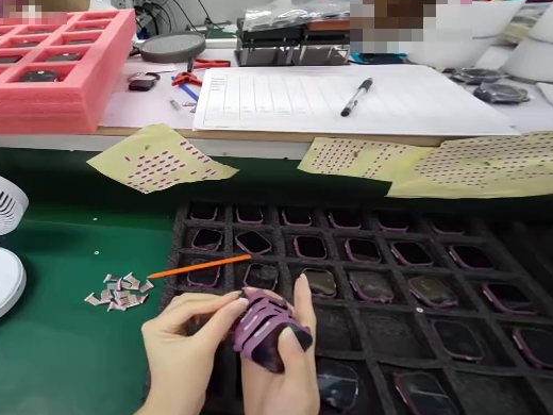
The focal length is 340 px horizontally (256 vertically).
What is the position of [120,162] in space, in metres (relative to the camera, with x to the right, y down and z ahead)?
(-0.192, -0.074, 0.390)

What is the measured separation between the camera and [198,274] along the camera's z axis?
1.447 feet

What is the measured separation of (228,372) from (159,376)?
96 millimetres

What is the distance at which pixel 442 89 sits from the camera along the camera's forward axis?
0.471m

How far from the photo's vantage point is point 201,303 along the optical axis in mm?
279

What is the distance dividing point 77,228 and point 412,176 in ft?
1.581

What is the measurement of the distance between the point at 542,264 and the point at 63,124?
627mm

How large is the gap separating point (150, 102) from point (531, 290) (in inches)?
21.33

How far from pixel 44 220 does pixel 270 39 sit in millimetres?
541

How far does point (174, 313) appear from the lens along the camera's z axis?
27.4 centimetres

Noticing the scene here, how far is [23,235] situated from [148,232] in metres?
0.209

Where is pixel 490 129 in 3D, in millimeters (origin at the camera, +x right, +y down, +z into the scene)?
(191, -100, 396)

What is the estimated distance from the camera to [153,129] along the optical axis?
344 mm

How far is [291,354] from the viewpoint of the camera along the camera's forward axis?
10.26 inches

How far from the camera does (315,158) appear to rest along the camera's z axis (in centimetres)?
40.5

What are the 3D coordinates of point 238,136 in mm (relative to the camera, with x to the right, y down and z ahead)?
(-40, -99, 361)

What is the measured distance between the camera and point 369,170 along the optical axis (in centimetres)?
42.9

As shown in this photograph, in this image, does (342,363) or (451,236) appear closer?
(342,363)

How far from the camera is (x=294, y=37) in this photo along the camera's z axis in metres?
0.491
